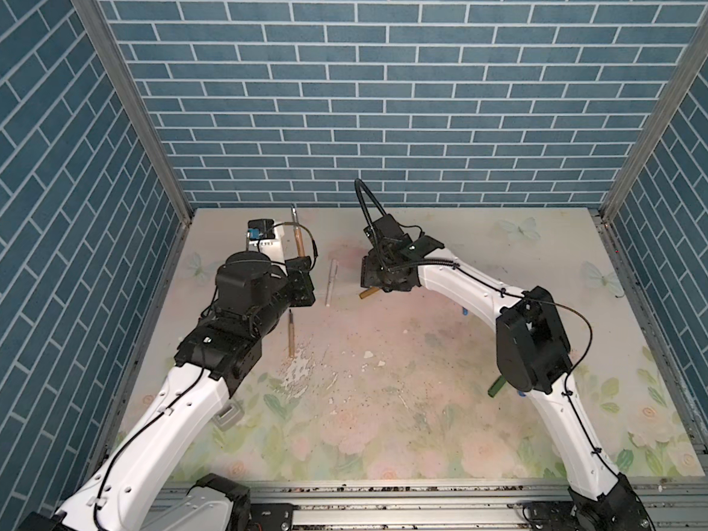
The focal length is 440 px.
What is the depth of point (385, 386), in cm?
91.6
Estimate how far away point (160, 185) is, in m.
1.15
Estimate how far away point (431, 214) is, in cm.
124.2
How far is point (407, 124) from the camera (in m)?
1.05
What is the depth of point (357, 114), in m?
1.04
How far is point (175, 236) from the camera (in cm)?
124.0
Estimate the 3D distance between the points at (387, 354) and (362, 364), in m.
0.06
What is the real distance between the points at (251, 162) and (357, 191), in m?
0.45
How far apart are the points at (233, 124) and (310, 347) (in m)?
0.56
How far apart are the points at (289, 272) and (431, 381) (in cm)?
42.8
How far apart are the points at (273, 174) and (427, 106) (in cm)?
44.4
